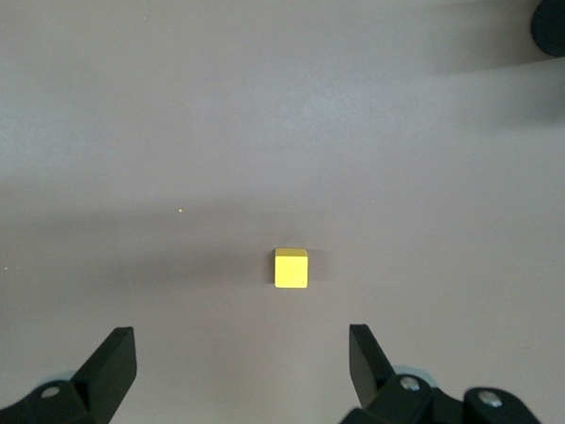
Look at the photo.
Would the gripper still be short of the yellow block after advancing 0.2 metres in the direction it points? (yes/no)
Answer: Yes.
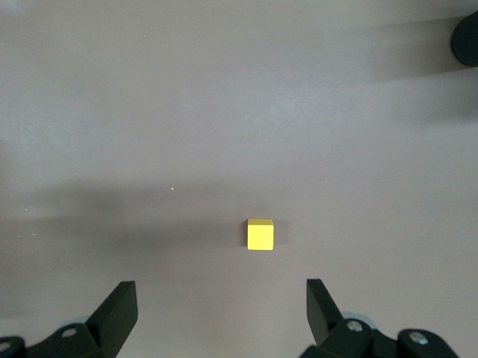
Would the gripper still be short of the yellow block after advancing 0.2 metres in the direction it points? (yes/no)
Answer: Yes.
